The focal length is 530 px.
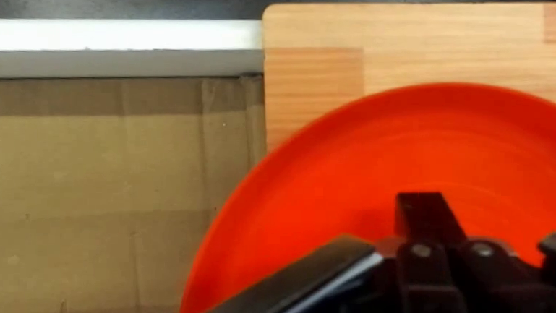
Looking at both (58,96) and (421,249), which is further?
(58,96)

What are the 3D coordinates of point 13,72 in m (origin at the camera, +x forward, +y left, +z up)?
(0.288, 0.133, 0.042)

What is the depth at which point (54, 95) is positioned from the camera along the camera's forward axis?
0.305m

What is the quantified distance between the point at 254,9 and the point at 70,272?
1.942ft

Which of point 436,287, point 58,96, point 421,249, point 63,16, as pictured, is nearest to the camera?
point 436,287

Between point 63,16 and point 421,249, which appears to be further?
point 63,16

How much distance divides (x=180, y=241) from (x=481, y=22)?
0.198 meters

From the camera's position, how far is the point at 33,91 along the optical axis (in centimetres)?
30.5

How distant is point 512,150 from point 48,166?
0.242 meters

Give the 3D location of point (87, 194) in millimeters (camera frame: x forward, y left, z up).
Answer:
(306, 104, -21)

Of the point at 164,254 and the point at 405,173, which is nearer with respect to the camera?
the point at 405,173

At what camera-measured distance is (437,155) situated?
198 mm

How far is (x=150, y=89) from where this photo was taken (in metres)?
0.303

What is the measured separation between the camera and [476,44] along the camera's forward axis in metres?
0.210

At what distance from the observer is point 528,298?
95 mm

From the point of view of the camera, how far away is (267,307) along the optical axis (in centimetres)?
10.2

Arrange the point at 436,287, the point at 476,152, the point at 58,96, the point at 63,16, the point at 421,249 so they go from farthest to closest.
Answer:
the point at 63,16 → the point at 58,96 → the point at 476,152 → the point at 421,249 → the point at 436,287

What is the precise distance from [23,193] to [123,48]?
0.119 meters

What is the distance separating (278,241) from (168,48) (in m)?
0.101

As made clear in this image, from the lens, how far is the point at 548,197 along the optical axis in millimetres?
193

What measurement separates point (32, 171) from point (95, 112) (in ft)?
0.153

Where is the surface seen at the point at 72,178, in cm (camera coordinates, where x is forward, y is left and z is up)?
(30.6, 11.2, -1.3)

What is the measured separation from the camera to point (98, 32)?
0.238 meters
